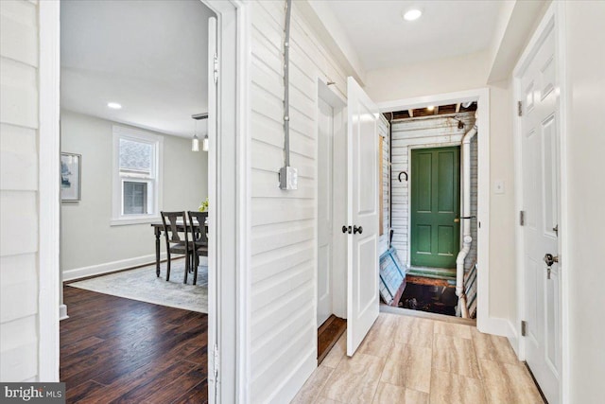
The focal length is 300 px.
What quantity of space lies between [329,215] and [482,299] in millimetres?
1528

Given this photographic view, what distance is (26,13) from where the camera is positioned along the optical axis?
0.71m

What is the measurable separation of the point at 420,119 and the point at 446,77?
2.26m

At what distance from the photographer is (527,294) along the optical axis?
213cm

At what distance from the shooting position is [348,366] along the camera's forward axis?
2107 mm

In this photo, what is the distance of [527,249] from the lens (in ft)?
6.97

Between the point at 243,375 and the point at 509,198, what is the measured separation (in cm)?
248

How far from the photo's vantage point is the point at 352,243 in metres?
2.19

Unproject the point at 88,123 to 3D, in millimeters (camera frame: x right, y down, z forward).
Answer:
(-3231, -1184, 4586)

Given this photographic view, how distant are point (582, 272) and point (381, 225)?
329 centimetres

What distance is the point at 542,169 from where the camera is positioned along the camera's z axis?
1826 millimetres

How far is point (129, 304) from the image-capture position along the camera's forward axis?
3.39 m

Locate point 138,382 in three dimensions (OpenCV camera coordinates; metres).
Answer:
(-1.06, 1.16, 1.96)

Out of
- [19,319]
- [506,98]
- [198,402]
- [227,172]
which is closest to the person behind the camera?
[19,319]

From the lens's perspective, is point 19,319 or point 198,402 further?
point 198,402

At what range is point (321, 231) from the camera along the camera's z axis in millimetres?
2779

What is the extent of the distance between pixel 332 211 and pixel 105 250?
12.8 ft

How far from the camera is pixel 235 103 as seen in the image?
1401 mm

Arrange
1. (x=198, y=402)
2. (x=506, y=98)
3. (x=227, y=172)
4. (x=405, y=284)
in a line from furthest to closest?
(x=405, y=284), (x=506, y=98), (x=198, y=402), (x=227, y=172)

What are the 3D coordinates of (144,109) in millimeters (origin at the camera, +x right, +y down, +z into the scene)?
(-2267, -1326, 4352)

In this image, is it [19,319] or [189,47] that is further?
[189,47]

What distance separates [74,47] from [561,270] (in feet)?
12.3
